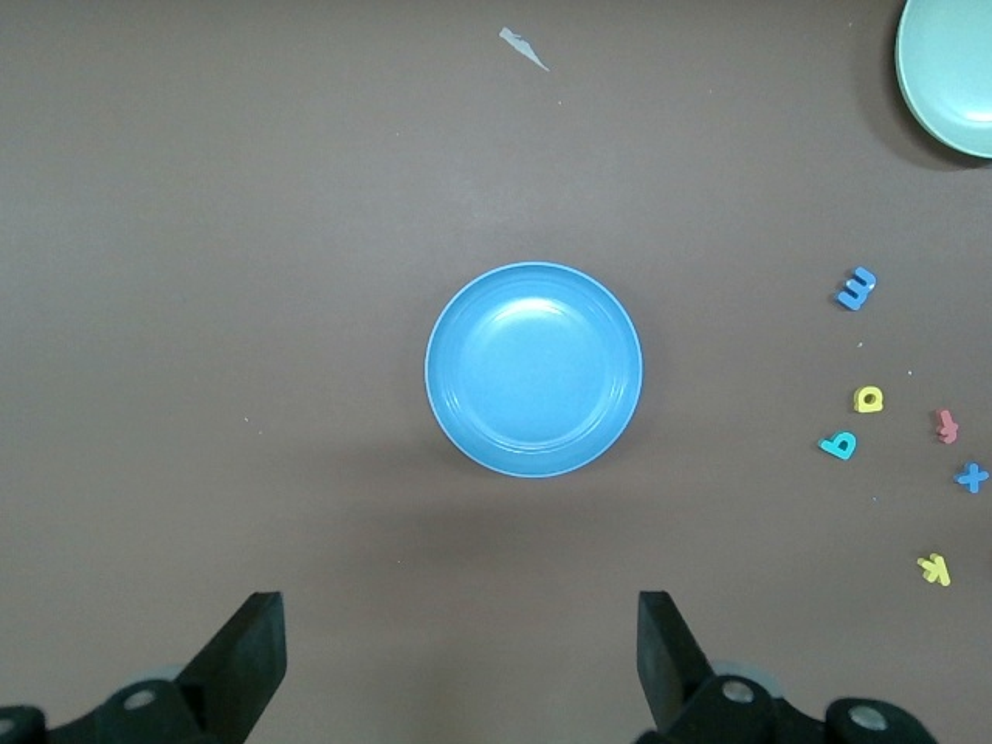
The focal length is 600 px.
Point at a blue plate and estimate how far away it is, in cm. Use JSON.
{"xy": [532, 368], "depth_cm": 56.5}
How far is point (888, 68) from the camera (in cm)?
54.2
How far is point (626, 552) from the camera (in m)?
0.593
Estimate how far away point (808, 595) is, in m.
0.600
